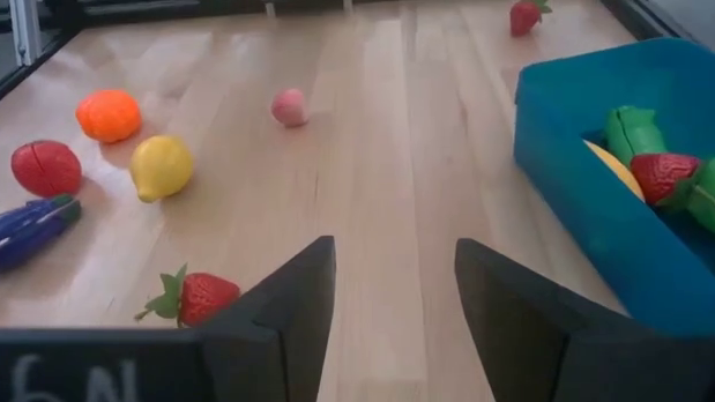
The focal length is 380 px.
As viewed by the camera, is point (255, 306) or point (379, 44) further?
point (379, 44)

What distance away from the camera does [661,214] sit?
0.246 m

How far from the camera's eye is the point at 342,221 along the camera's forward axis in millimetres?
269

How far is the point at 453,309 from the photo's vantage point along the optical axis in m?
0.218

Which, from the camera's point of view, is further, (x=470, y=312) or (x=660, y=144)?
(x=660, y=144)

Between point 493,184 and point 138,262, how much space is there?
0.857 ft

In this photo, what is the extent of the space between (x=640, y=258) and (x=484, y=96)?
208 millimetres

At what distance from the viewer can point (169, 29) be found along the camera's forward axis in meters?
0.529

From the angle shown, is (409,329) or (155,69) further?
(155,69)

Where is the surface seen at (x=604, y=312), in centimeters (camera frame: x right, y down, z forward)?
(4.4, 2.0, 6.6)

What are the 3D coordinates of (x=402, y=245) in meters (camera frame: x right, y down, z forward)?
(0.030, 0.029, 0.250)

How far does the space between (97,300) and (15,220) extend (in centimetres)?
8.7

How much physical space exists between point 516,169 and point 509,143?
0.029m

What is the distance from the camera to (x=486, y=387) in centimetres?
18.9

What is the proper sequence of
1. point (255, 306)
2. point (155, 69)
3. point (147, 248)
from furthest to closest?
point (155, 69) → point (147, 248) → point (255, 306)

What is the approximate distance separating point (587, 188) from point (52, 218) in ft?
1.178

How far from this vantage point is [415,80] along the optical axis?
0.379 m

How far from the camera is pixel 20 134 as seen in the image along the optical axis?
0.387 metres

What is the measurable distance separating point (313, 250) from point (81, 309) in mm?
231

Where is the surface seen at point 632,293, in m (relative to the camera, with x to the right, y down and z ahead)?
(0.148, 0.050, 0.200)

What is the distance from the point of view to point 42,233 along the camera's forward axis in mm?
266

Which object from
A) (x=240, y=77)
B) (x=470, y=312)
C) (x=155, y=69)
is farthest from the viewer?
(x=155, y=69)

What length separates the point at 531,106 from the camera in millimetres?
243
